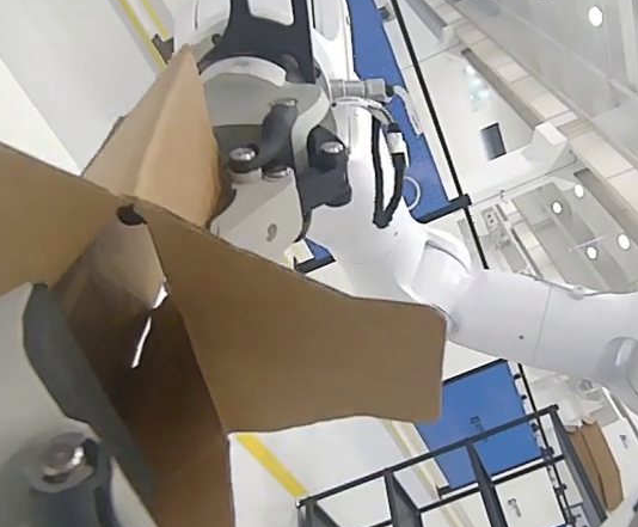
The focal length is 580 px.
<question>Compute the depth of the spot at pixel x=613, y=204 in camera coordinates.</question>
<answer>Depth: 18.6 ft.</answer>
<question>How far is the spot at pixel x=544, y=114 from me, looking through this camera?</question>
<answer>Approximately 20.6 ft.</answer>
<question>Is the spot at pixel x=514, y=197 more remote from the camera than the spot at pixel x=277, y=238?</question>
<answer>yes</answer>
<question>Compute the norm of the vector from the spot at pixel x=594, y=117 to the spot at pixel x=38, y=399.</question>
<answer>Around 22.6 ft, point to point.</answer>
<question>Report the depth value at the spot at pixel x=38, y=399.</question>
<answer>0.3 ft.</answer>
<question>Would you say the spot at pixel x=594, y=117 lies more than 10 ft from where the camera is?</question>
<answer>yes</answer>
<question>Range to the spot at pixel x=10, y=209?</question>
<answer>Close to 0.4 ft.</answer>
